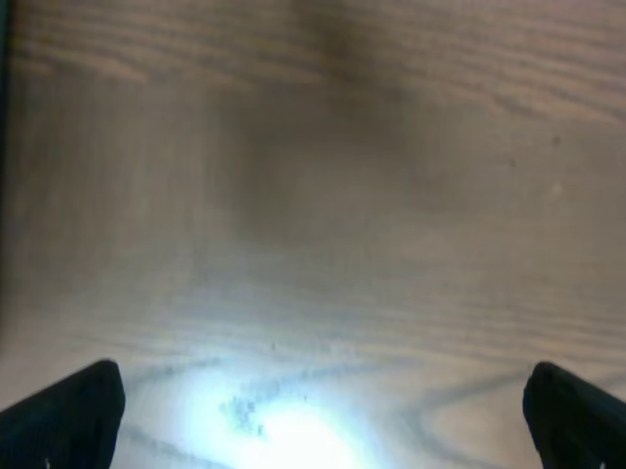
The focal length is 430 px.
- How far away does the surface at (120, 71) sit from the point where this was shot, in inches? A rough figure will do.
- approx. 11 in
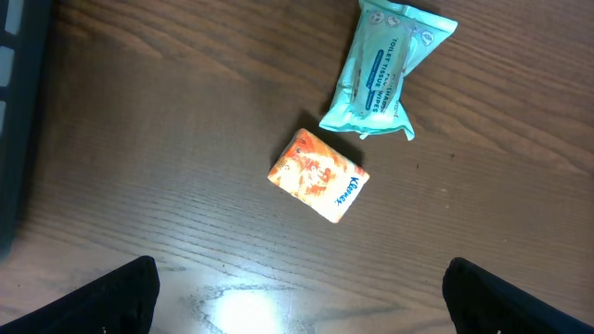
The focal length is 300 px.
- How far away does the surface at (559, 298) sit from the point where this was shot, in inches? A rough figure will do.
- approx. 13 in
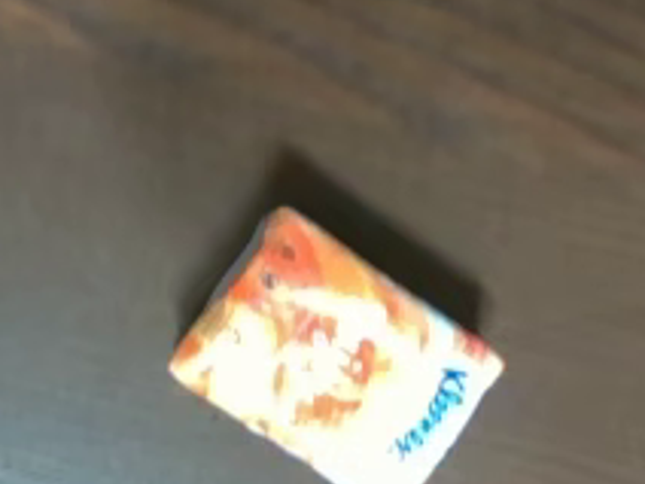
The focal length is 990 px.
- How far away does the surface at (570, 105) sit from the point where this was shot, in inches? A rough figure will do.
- approx. 12 in
